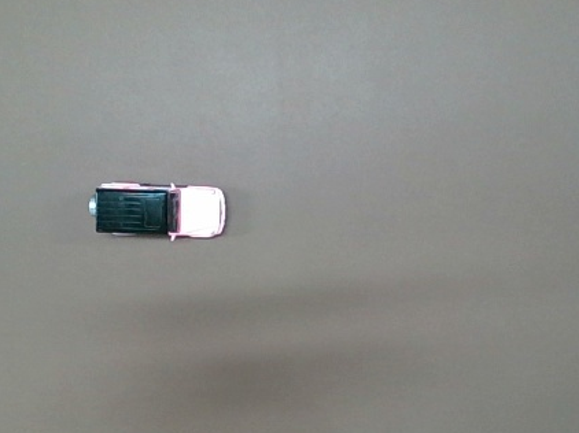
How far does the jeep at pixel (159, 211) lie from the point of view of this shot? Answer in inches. 19.9 inches or so.
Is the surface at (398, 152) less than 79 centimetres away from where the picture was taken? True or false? True.
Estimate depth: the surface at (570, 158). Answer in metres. The surface at (570, 158) sits about 0.558 metres away.
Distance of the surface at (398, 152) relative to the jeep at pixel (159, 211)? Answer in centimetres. Best guess: 24.6 centimetres.
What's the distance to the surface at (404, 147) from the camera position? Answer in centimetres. It's roughly 55.3 centimetres from the lens.
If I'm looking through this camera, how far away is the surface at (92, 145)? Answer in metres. It's 0.543 metres away.
